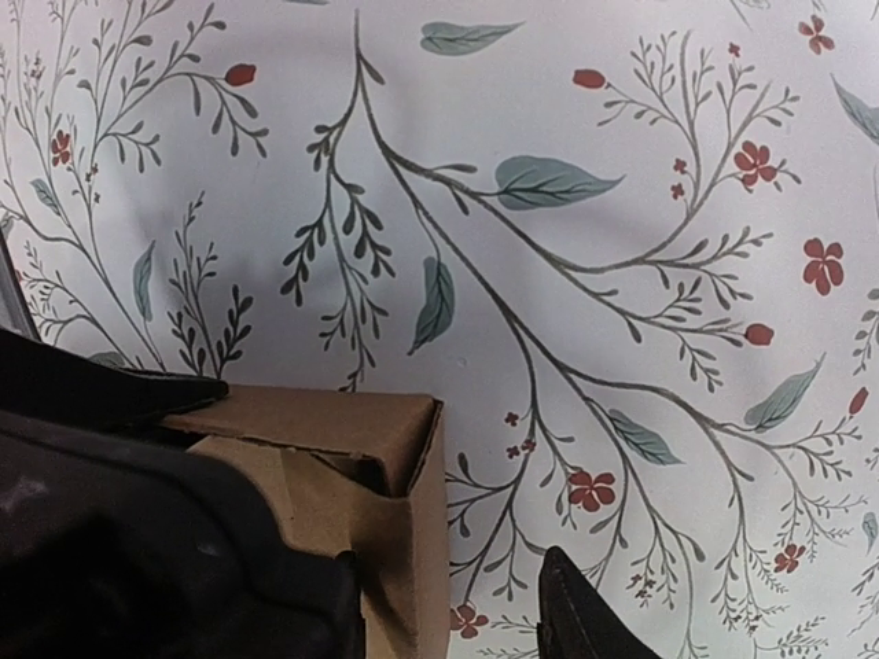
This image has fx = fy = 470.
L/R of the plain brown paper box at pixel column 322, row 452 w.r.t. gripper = Left.
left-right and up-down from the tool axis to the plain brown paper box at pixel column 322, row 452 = Left 1.0 in, then up 0.9 in.
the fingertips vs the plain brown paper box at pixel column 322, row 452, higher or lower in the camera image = Lower.
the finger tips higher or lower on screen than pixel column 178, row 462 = Lower.
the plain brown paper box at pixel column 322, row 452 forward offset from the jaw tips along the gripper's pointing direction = 0.5 in.
